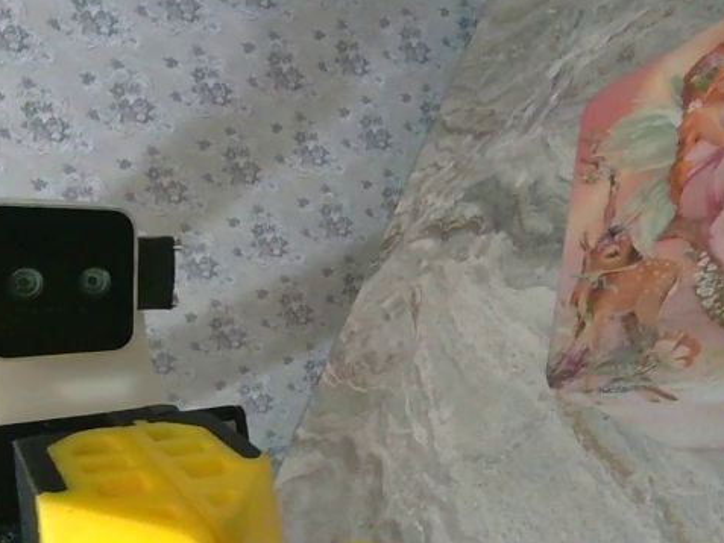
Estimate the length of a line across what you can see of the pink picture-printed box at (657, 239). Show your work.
Actual size ≈ 18.8 cm
Endpoints: (657, 61), (657, 437)
Apparent size = 437 - 61 = 376 px
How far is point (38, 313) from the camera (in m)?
0.16
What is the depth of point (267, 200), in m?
0.67
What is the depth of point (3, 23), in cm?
55.4
